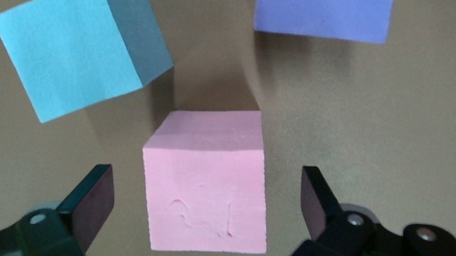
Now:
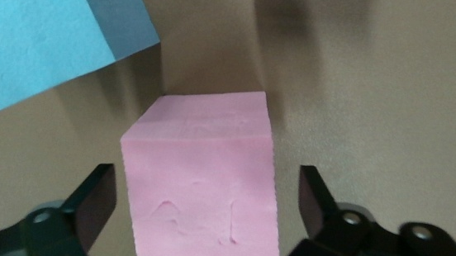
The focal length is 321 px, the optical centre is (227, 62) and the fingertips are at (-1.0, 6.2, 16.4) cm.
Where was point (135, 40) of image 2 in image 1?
[155, 67]
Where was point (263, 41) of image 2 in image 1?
[260, 69]
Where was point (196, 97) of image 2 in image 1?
[202, 114]
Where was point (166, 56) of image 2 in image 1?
[178, 77]
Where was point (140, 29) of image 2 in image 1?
[159, 56]
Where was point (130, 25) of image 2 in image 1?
[152, 54]
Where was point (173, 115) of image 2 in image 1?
[183, 129]
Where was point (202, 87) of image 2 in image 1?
[208, 104]
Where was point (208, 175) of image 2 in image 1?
[212, 180]
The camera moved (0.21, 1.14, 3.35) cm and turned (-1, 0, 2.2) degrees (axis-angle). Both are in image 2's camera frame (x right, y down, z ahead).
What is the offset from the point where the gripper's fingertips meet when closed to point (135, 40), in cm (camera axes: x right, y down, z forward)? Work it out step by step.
Same point in image 1: (155, 67)
Lens distortion: small
With the camera's turn undone = (155, 67) rotated by (1, 0, -2.2) degrees = (155, 64)
Parallax in y = 64 - 40 = 24 px
Pixels from centre = 64 - 62 = 2 px
Depth = (focal length * move down - pixels from centre * move ahead) / parallax = (321 * 1.14 - 2 * 3.35) / 24 = (365.94 - 6.7) / 24 = 359.24 / 24 = 15.0 cm
Right of the camera = (x - centre x) * depth / focal length = (135 - 227) * 15.0 / 321 = -4.3 cm
Down from the camera = (y - centre y) * depth / focal length = (40 - 62) * 15.0 / 321 = -1.0 cm
Offset = (right, down, depth) - fingertips = (-4.3, -1.0, 15.0) - (-1.0, 6.2, 16.4) = (-3.3, -7.2, -1.4) cm
Between the fingers? no
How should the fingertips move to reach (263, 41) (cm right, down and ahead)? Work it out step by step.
Same point in image 1: (260, 69)
Lens distortion: small
With the camera's turn undone = (260, 69) rotated by (1, 0, -2.2) degrees = (260, 62)
Parallax in y = 62 - 41 = 21 px
Pixels from centre = 62 - 62 = 0 px
Depth = (focal length * move down - pixels from centre * move ahead) / parallax = (321 * 1.14 - 0 * 3.35) / 21 = (365.94 - 0) / 21 = 365.94 / 21 = 17.4 cm
Right of the camera = (x - centre x) * depth / focal length = (263 - 227) * 17.4 / 321 = 2.0 cm
Down from the camera = (y - centre y) * depth / focal length = (41 - 62) * 17.4 / 321 = -1.1 cm
Offset = (right, down, depth) - fingertips = (2.0, -1.1, 17.4) - (-1.0, 6.2, 16.4) = (3.0, -7.3, 1.0) cm
Between the fingers? no
